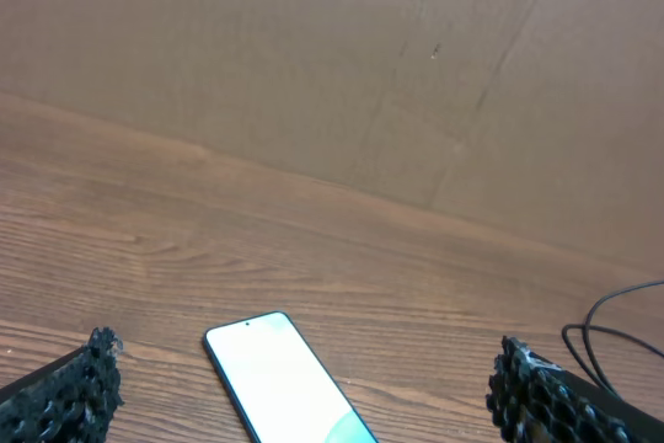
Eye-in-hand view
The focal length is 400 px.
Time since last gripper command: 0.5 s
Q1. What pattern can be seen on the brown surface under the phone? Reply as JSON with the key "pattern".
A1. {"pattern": "wood grain"}

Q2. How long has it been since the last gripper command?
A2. 0.5 s

Q3. Give the horizontal offset in the image from the fingertips to the phone seen at (287,382). I need it in mm.
A3. 17 millimetres left

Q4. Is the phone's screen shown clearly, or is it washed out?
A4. The screen is very bright and mostly washed out to white.

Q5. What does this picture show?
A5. A smartphone with a bright screen lies on a brown wooden surface between two dark, bumpy gripper fingers, with a thin black cable off to the right.

